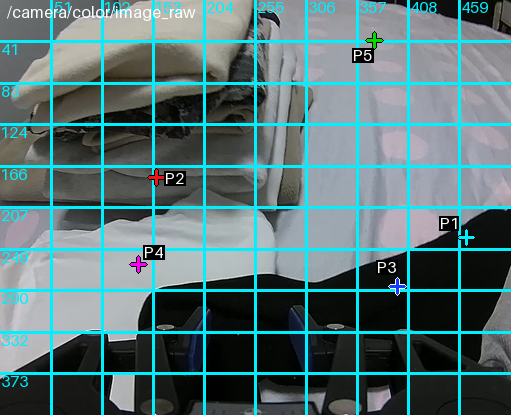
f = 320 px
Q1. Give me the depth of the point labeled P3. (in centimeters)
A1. 25.0 centimeters

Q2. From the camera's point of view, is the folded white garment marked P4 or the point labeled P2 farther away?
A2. the point labeled P2

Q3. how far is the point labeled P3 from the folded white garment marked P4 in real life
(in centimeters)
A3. 22.5 centimeters

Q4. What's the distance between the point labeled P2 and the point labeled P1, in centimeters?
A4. 32.4 centimeters

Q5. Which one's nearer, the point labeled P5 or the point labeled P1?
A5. the point labeled P1

